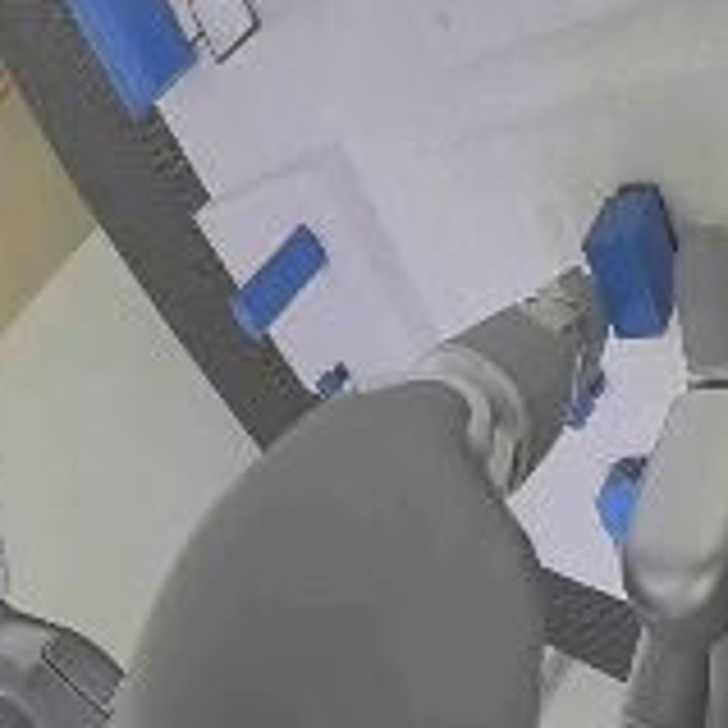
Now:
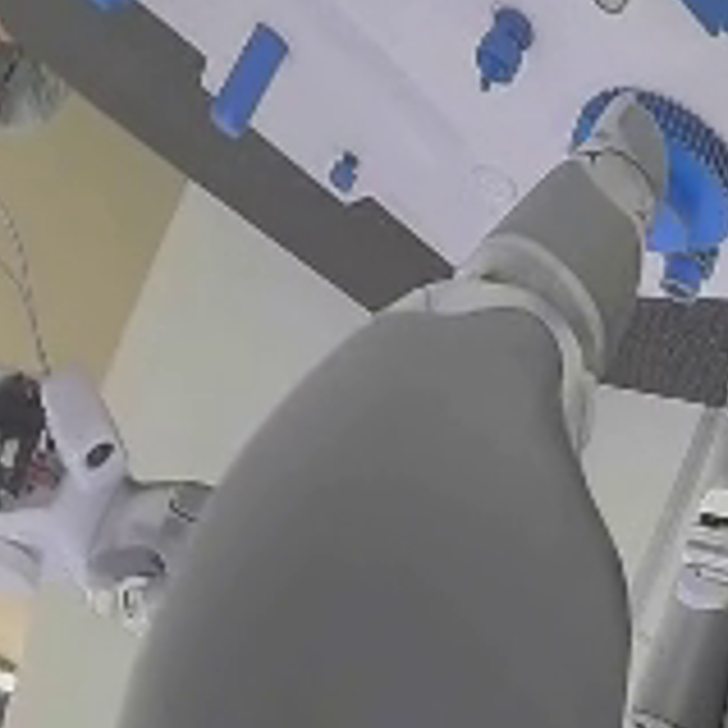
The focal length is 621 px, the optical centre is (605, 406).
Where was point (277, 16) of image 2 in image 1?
[325, 226]
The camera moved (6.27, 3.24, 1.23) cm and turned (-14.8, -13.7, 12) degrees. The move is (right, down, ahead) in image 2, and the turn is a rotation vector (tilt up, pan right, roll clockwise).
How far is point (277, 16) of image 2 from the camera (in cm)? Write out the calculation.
Match in image 1: (325, 226)
Lens distortion: too large to triangulate
Depth by eye ≈ 20.3 cm
